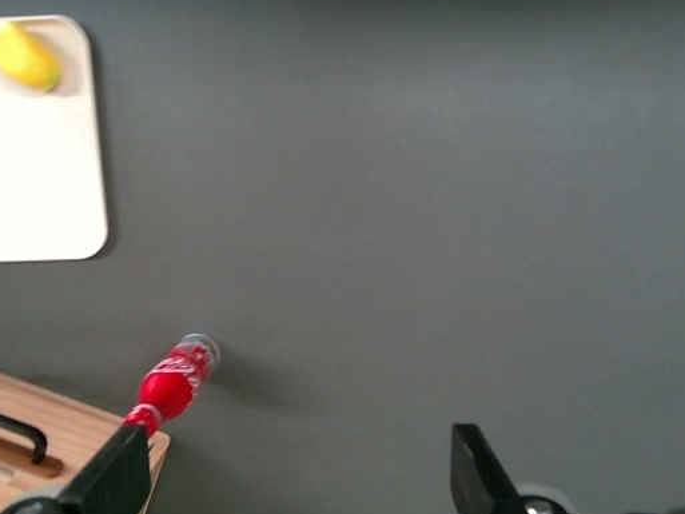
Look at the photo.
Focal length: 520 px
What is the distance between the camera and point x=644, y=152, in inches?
23.1 inches

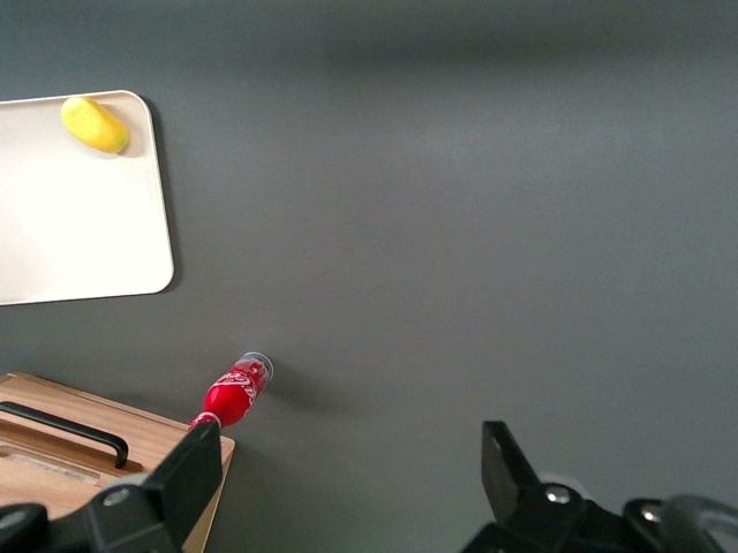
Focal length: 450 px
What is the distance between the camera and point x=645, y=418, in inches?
25.0 inches

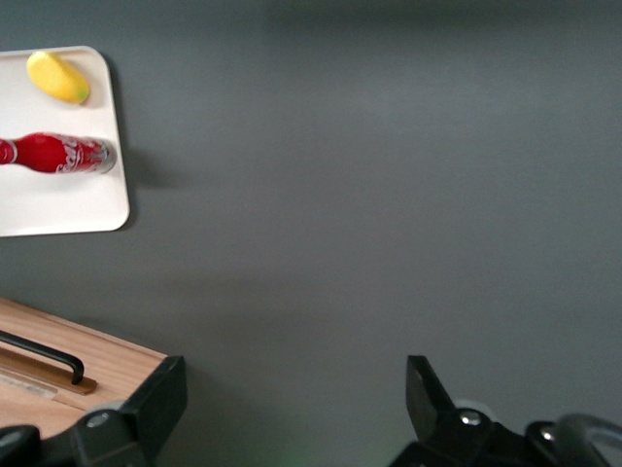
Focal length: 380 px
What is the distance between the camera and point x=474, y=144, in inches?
21.5 inches

